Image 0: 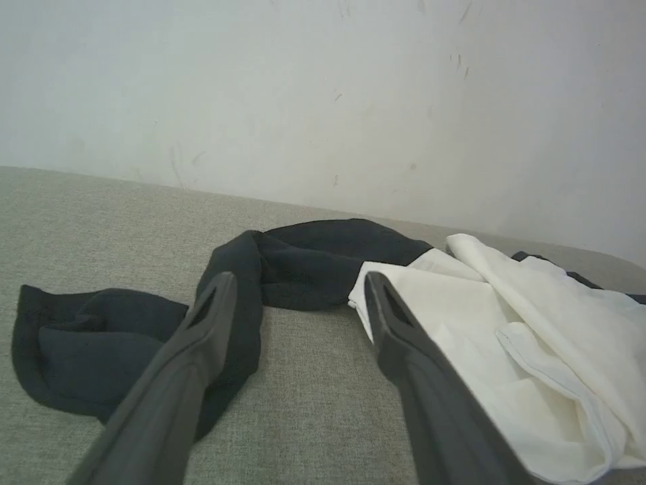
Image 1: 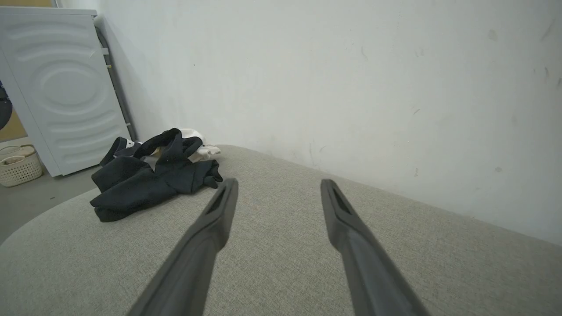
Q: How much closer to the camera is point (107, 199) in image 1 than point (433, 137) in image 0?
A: 217 millimeters
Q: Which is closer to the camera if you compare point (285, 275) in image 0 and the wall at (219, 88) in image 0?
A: point (285, 275) in image 0
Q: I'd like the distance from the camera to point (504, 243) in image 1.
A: about 261 millimeters
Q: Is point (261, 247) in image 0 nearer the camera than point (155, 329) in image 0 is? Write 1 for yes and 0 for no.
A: 0
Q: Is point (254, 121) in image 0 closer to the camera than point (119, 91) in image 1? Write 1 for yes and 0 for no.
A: 1
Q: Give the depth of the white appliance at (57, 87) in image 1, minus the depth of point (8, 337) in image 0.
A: 997 millimeters
